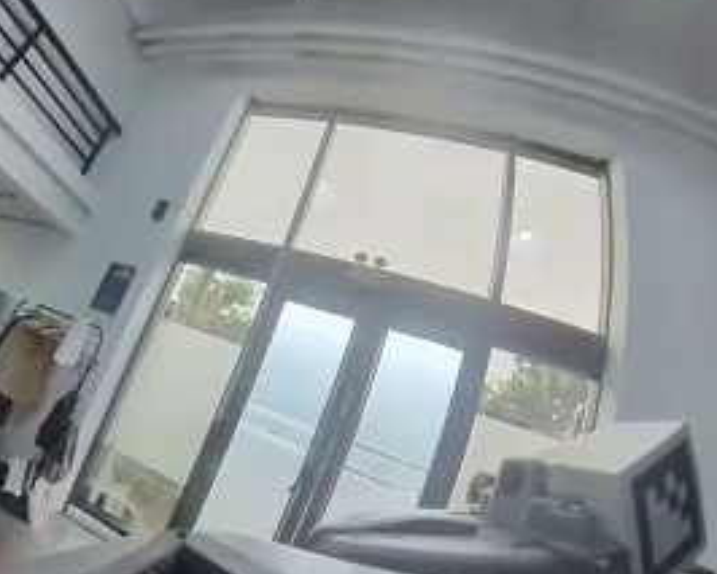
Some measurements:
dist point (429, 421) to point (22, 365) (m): 3.05
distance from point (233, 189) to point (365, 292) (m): 1.58
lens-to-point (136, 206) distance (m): 3.28
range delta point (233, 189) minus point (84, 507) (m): 1.30
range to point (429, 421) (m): 2.95
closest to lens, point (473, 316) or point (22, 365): point (22, 365)
